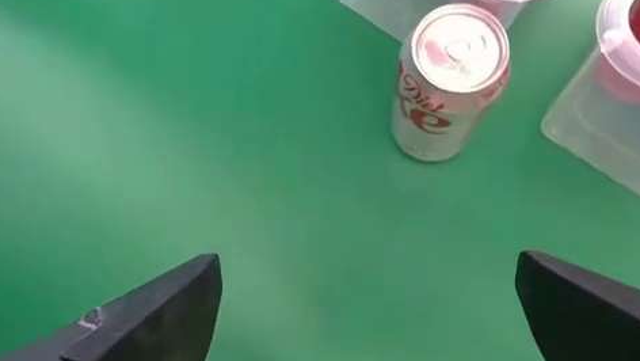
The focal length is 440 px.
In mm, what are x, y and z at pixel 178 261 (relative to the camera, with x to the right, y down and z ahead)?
(-114, 65, 355)

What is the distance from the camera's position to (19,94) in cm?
40.6

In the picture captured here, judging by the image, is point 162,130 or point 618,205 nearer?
point 618,205

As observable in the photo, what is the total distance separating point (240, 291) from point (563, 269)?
28.7 cm

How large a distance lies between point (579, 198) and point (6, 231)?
471 mm

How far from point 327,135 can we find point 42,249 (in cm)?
25.4

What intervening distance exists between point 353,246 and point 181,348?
0.267m

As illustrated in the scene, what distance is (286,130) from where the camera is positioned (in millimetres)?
374

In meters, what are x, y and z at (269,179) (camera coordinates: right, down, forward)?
(-0.041, 0.000, 0.365)

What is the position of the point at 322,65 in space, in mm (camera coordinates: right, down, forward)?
(2, -99, 386)

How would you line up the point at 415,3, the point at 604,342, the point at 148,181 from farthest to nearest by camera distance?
the point at 148,181, the point at 415,3, the point at 604,342

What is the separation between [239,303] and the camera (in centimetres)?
34.2

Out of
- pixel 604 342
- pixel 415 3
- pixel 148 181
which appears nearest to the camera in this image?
pixel 604 342

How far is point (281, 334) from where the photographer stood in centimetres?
33.3

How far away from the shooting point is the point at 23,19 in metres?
0.425

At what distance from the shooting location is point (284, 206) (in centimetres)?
35.8

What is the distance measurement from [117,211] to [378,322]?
233 millimetres

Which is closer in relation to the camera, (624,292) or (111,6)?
(624,292)

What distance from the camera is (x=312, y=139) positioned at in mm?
370

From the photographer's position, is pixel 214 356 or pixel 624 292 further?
pixel 214 356

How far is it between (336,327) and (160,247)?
0.512 feet

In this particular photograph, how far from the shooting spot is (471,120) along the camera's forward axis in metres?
0.270

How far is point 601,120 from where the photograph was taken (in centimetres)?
30.6
